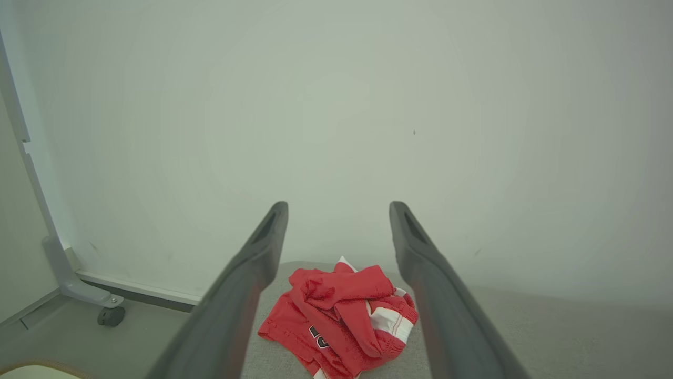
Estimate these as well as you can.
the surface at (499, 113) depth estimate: 45.2 cm.
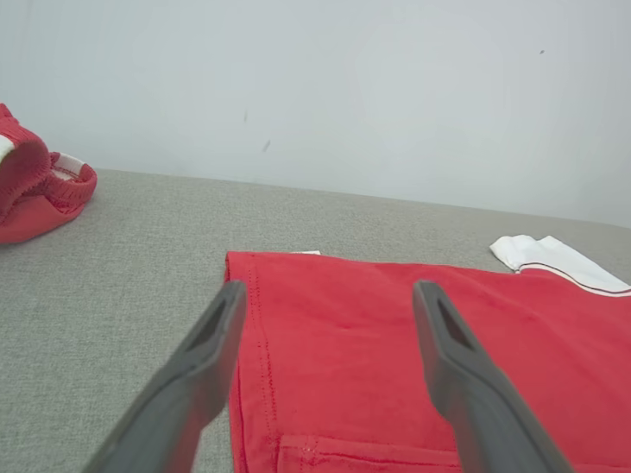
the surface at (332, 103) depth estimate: 57.0 cm.
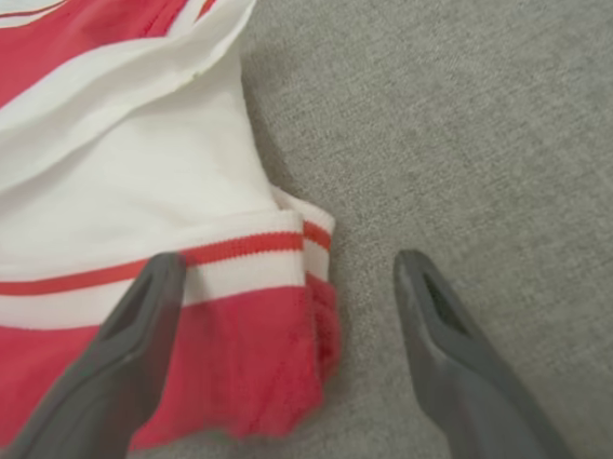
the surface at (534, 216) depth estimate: 10.2 cm.
